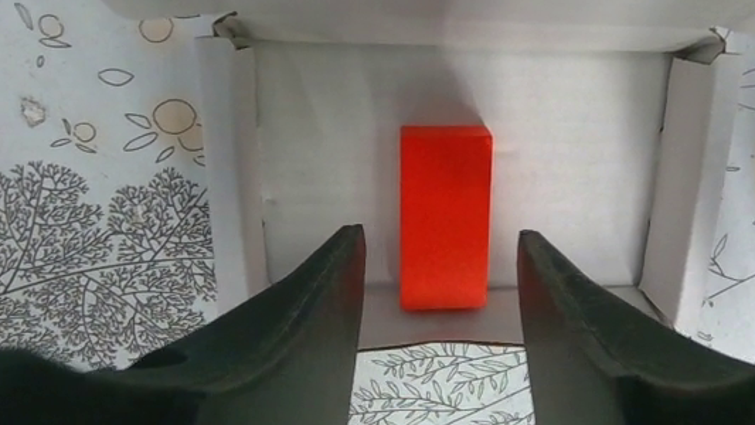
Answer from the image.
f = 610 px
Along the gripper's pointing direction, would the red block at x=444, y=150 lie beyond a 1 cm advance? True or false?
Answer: true
